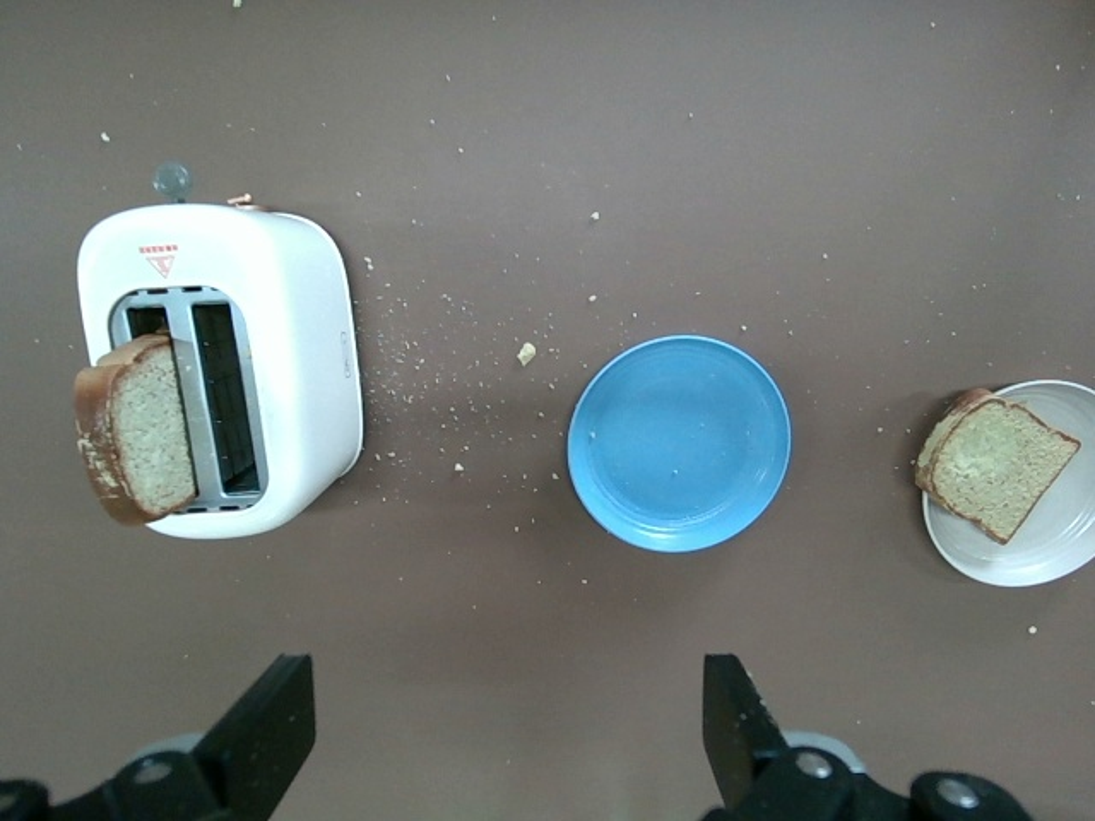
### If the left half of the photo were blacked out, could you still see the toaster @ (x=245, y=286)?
No.

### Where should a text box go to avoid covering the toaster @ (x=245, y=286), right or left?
Right.

